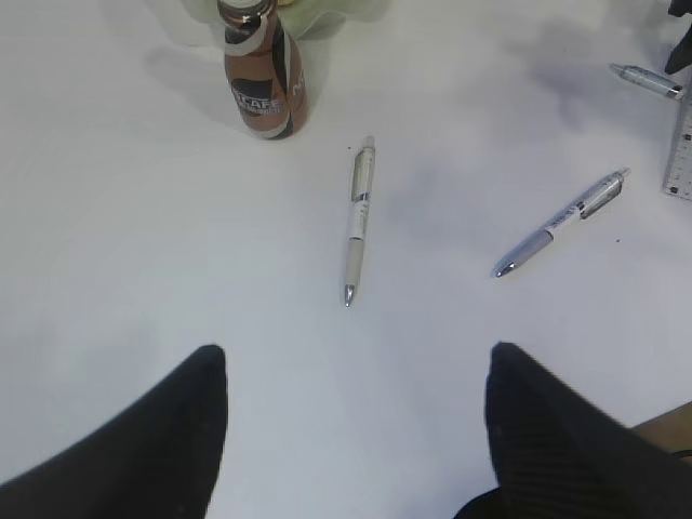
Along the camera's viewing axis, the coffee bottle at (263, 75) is 375 mm out.
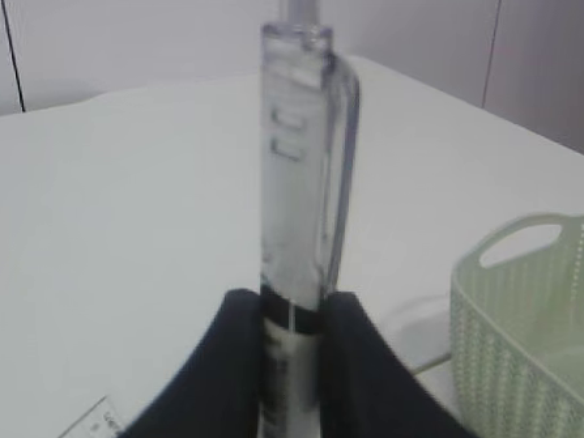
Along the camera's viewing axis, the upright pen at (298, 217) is 100 mm out.
